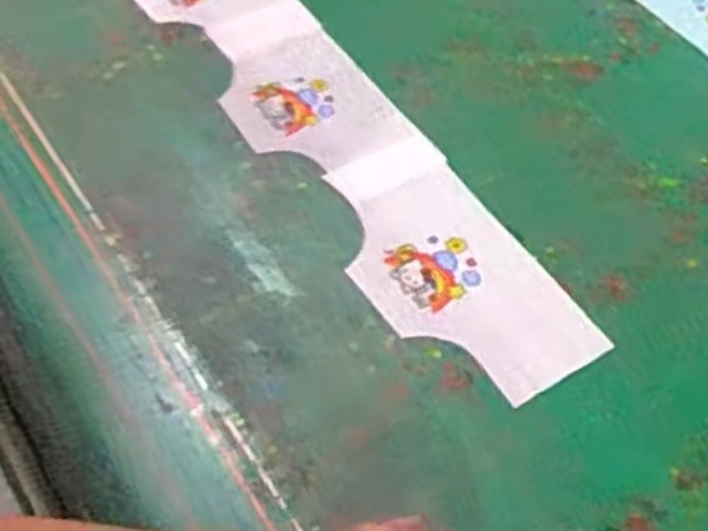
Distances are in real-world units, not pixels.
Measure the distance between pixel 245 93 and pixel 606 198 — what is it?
388 millimetres

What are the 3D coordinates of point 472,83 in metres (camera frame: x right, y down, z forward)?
(0.129, -0.197, 1.031)

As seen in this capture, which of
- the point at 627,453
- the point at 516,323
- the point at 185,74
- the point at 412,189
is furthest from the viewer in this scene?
the point at 185,74

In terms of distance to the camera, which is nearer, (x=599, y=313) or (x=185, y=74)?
(x=599, y=313)

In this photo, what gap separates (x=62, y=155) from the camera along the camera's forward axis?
994mm

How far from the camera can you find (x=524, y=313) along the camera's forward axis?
0.836 meters

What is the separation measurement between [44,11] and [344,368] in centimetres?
62.0

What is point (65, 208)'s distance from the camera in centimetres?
95.8

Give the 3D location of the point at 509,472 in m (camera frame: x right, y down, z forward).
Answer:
(0.122, 0.163, 0.742)

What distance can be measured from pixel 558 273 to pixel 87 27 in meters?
0.609

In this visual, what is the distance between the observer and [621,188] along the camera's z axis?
0.925m

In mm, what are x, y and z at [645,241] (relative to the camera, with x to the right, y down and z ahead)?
(276, -23, 886)

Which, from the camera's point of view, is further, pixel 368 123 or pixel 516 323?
pixel 368 123

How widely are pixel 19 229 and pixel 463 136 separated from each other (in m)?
0.447

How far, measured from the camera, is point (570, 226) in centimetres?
90.7

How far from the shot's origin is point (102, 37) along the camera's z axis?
108.7cm

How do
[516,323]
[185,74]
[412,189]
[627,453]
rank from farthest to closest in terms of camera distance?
[185,74] → [412,189] → [516,323] → [627,453]

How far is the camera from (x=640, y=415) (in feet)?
2.505

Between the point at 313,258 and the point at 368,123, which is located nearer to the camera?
the point at 313,258

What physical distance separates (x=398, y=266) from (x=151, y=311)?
0.726ft

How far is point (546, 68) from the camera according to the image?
103.1cm

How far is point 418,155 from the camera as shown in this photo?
37.48 inches

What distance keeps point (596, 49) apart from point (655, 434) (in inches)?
19.02
